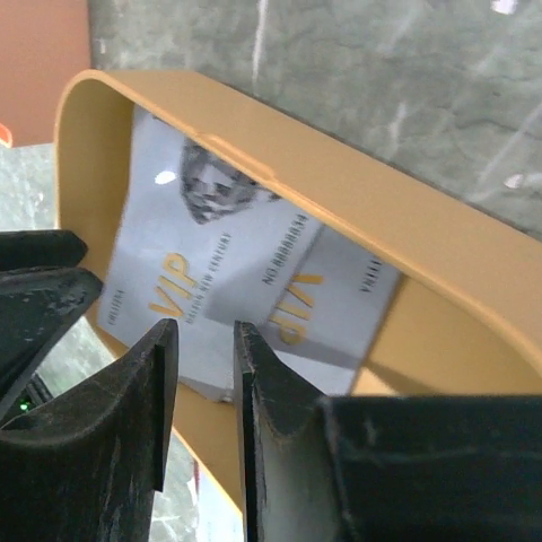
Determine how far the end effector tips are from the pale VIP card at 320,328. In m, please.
About 0.034m.
